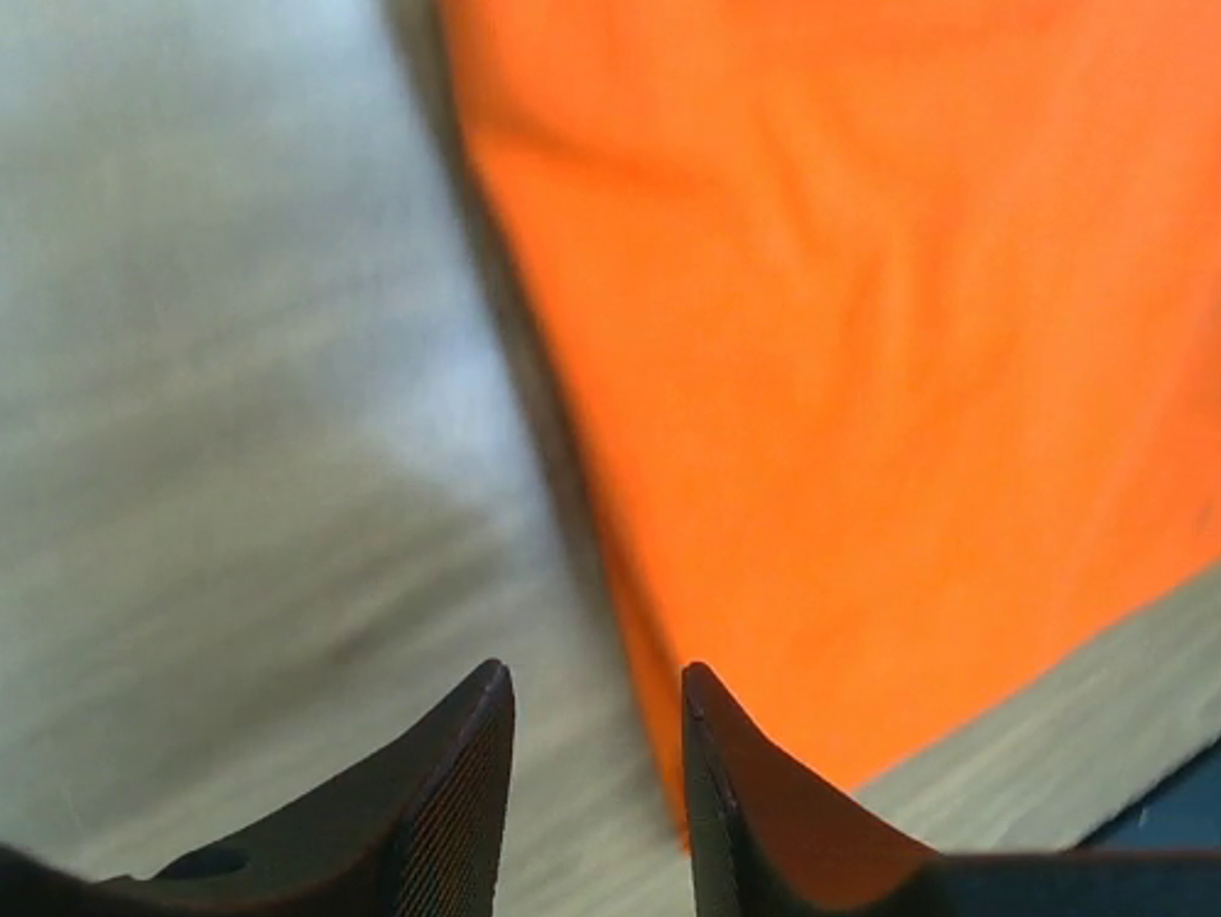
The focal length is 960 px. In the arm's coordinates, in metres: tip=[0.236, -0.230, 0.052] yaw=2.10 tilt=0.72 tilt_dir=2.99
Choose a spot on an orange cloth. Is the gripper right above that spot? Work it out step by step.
Orange cloth: at (928, 266)
Going straight down, the gripper lands at: (499, 600)
Offset right in the picture ≈ 0.088 m
Offset up in the picture ≈ 0.060 m
Picture right, in the arm's axes = (cos(yaw), sin(yaw)) = (cos(2.10), sin(2.10)) = (-0.505, 0.863)
Picture up, in the arm's axes = (-sin(yaw), cos(yaw)) = (-0.863, -0.505)
Move = offset right × picture right + offset up × picture up = 0.088 × (-0.505, 0.863) + 0.060 × (-0.863, -0.505) = (-0.096, 0.046) m
Goal = tip + move = (0.236, -0.230) + (-0.096, 0.046) = (0.140, -0.184) m
Distance to move = √((-0.096)² + 0.046²) = 0.106 m
Lined up (within 0.02 m)? 0.106 ≥ 0.02, so no
